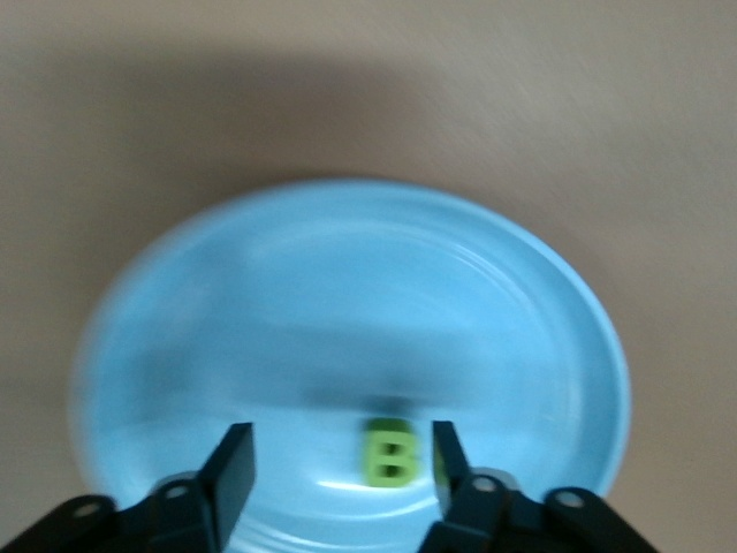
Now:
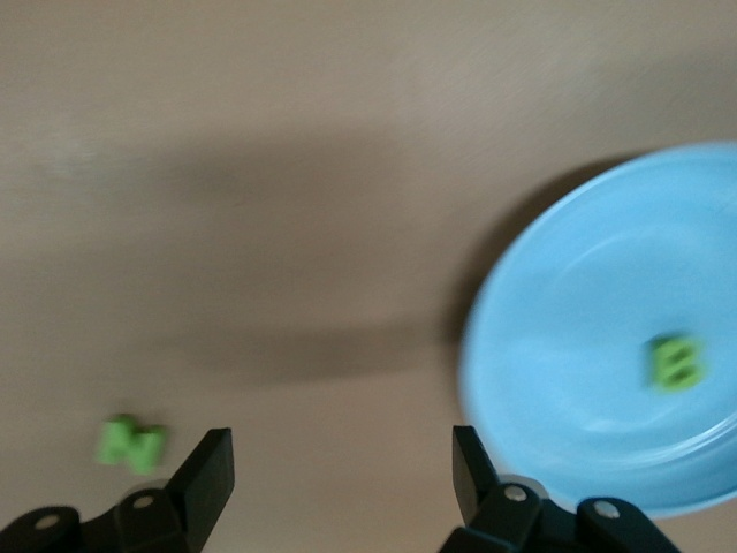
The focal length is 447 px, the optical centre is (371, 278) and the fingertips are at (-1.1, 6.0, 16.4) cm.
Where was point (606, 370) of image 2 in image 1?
[302, 439]
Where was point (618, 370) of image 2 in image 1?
[319, 443]
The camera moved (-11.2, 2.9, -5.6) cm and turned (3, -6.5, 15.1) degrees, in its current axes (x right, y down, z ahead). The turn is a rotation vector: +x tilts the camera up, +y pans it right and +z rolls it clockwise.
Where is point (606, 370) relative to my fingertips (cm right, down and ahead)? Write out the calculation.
Match in image 1: (302, 439)
Lens distortion: small
Corrected for the turn = (302, 439) rotated by (-3, 6.5, -15.1) degrees = (400, 471)
Parallax in x = 400 - 606 = -206 px
Pixels from centre = 400 - 371 = 29 px
Depth = (focal length × move right - pixels from centre × move ahead) / parallax = (447 × (-11.2) - 29 × (-5.6)) / (-206) = (-5006.4 - (-162.4)) / (-206) = -4844 / (-206) = 23.5 cm
Right of the camera ≈ 12.5 cm
Down from the camera ≈ 4.9 cm
From the fingertips = (right, down, depth) - fingertips = (12.5, 4.9, 23.5) - (-1.1, 6.0, 16.4) = (13.6, -1.1, 7.1) cm
Is that point where the fingertips would close? no
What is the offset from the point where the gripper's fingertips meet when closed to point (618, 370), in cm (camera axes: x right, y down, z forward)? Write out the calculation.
Match in image 1: (319, 443)
Lens distortion: small
Corrected for the turn = (319, 443) rotated by (-3, 6.5, -15.1) degrees = (417, 471)
Parallax in x = 417 - 618 = -201 px
Pixels from centre = 417 - 371 = 46 px
Depth = (focal length × move right - pixels from centre × move ahead) / parallax = (447 × (-11.2) - 46 × (-5.6)) / (-201) = (-5006.4 - (-257.6)) / (-201) = -4748.8 / (-201) = 23.6 cm
Right of the camera ≈ 13.2 cm
Down from the camera ≈ 4.9 cm
From the fingertips = (right, down, depth) - fingertips = (13.2, 4.9, 23.6) - (-1.1, 6.0, 16.4) = (14.3, -1.1, 7.2) cm
Is that point where the fingertips would close? no
